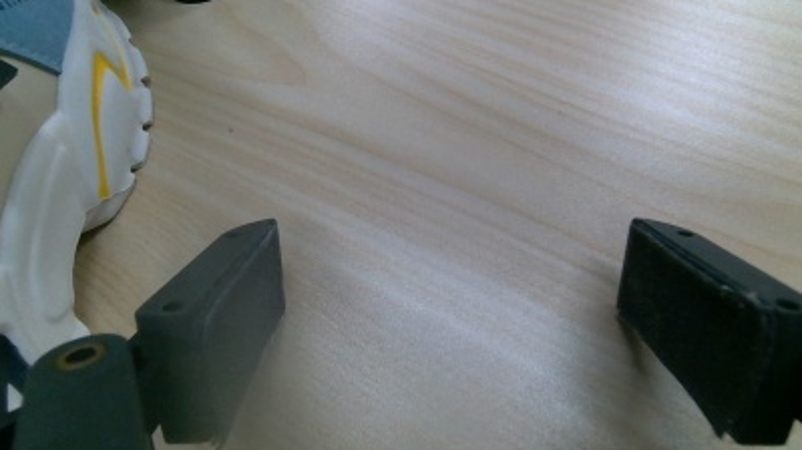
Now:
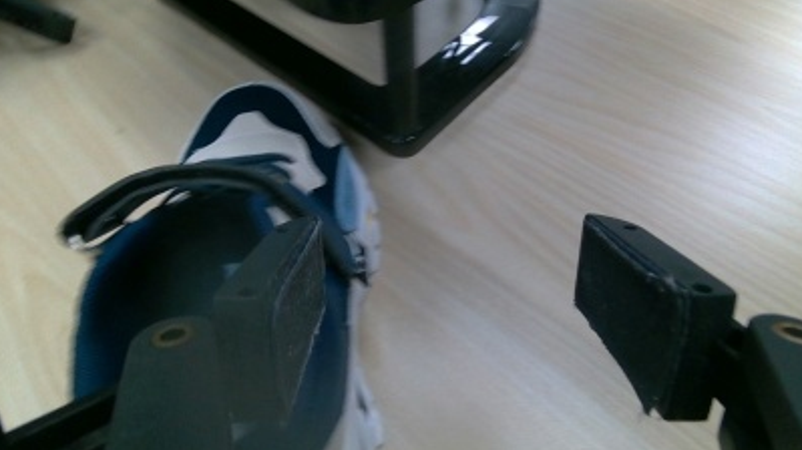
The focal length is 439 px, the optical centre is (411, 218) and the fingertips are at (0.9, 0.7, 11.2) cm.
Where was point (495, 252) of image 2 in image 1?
[351, 104]
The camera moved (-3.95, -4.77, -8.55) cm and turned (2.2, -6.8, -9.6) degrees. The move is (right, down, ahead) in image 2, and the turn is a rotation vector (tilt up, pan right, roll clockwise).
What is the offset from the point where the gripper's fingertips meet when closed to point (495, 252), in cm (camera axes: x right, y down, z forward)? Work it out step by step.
In image 1: (351, 104)
Lens distortion: small
With the camera's turn undone = (351, 104) rotated by (-2.2, 6.8, 9.6) degrees = (422, 119)
Shift in y = 119 − 252 = -133 px
Pixels from centre = 119 − 218 = -99 px
Depth = (focal length × move down − pixels from centre × move ahead) / shift = (439 × (-4.77) − (-99) × (-8.55)) / (-133) = (-2094.03 − 846.45) / (-133) = -2940.48 / (-133) = 22.1 cm
Right of the camera = (x − centre x) × depth / focal length = (495 − 411) × 22.1 / 439 = 4.2 cm
Down from the camera = (y − centre y) × depth / focal length = (252 − 218) × 22.1 / 439 = 1.7 cm
From the fingertips = (right, down, depth) − fingertips = (4.2, 1.7, 22.1) − (0.9, 0.7, 11.2) = (3.3, 1.0, 10.9) cm
Between the fingers? no
